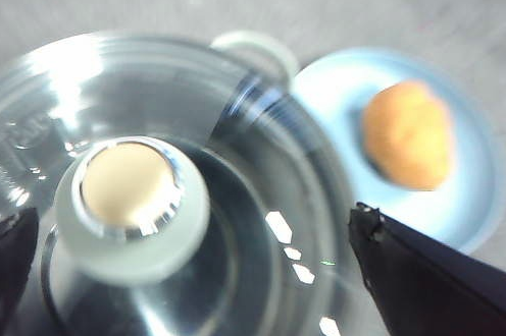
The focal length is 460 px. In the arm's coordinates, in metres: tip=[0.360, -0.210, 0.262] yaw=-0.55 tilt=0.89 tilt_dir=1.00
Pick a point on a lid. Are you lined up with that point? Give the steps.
Lid: pixel (233, 212)
Where the gripper would land if lowered straight down: (187, 324)
Error right in the picture: about 0.033 m
Error up in the picture: about 0.076 m
Picture right, in the arm's axes = (cos(yaw), sin(yaw)) = (cos(-0.55), sin(-0.55)) = (0.853, -0.523)
Picture up, in the arm's axes = (-sin(yaw), cos(yaw)) = (0.523, 0.853)
Move = error right * picture right + error up * picture up = 0.033 * (0.853, -0.523) + 0.076 * (0.523, 0.853) = (0.068, 0.048) m
Target = tip + move = (0.360, -0.210) + (0.068, 0.048) = (0.428, -0.162) m
Length of the move = sqrt(0.068^2 + 0.048^2) = 0.083 m
Lined up (within 0.02 m)? 0.083 >= 0.02, so no
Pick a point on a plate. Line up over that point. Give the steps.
Plate: pixel (459, 213)
Where the gripper would land if lowered straight down: (187, 324)
Error right in the picture: about 0.229 m
Error up in the picture: about 0.093 m
Picture right, in the arm's axes = (cos(yaw), sin(yaw)) = (cos(-0.55), sin(-0.55)) = (0.853, -0.523)
Picture up, in the arm's axes = (-sin(yaw), cos(yaw)) = (0.523, 0.853)
Move = error right * picture right + error up * picture up = 0.229 * (0.853, -0.523) + 0.093 * (0.523, 0.853) = (0.244, -0.040) m
Target = tip + move = (0.360, -0.210) + (0.244, -0.040) = (0.604, -0.250) m
Length of the move = sqrt(0.244^2 + (-0.040)^2) = 0.247 m
Lined up before the move (within 0.02 m)? 0.247 >= 0.02, so no
